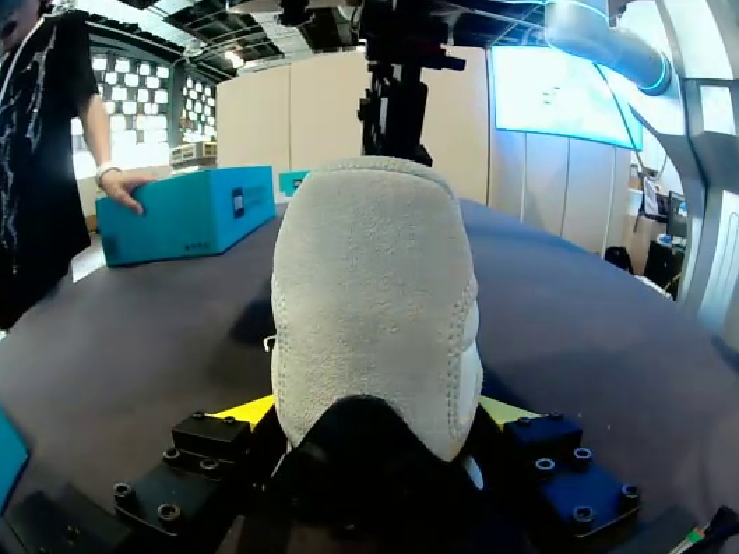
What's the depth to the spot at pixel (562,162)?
197.7 cm
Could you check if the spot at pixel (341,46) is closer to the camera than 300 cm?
no
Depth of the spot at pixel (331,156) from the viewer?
221.8 cm
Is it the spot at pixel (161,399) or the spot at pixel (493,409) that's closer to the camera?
the spot at pixel (493,409)
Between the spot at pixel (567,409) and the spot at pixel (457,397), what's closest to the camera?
the spot at pixel (457,397)
